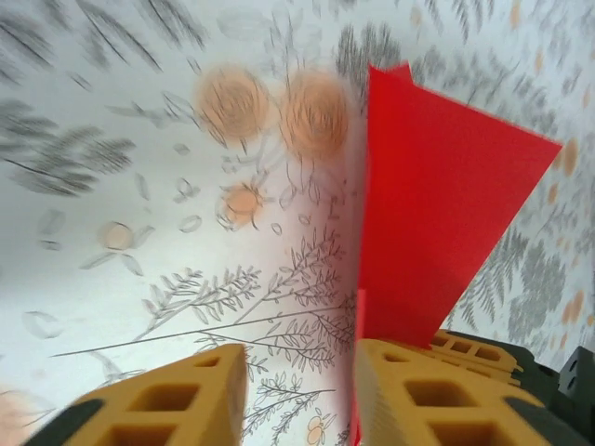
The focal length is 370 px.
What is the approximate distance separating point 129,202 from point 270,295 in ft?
0.238

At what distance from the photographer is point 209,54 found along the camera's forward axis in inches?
5.22

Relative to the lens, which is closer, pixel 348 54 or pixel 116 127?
pixel 116 127

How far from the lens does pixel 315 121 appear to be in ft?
0.548

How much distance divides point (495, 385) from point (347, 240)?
125mm

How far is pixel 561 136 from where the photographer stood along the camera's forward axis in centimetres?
36.2

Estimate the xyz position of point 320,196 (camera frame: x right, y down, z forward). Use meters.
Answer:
(0.013, -0.013, 0.175)

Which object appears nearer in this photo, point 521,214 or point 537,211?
point 521,214

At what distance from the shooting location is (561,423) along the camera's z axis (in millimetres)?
56

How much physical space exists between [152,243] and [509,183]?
0.433 feet

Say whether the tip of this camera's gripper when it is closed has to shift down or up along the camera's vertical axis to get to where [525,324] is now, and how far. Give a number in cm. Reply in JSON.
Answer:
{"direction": "down", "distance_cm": 6.9}

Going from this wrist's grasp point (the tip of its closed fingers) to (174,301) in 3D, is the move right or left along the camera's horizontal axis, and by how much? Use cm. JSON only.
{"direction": "left", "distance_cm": 4.7}

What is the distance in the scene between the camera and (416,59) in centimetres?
20.5

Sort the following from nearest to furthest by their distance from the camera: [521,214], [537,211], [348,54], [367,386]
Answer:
[367,386] < [348,54] < [521,214] < [537,211]

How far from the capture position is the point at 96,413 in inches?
2.37

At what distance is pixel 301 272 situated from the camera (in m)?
0.174

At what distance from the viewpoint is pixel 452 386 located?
0.231ft

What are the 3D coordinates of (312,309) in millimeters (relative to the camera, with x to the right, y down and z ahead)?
(10, 43, 182)

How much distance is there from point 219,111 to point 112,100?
0.037 metres

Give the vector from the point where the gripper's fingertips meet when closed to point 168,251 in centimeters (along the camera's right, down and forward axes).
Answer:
(-4.7, -2.5, 4.0)

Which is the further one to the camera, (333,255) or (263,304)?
(333,255)

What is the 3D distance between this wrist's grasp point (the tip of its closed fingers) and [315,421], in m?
0.124

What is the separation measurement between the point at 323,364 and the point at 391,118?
0.128 meters

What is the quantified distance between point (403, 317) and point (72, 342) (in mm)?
131

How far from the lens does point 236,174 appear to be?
5.75 inches

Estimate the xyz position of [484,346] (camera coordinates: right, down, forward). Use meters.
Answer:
(0.091, 0.059, 0.173)

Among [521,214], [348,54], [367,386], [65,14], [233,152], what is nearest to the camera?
[367,386]
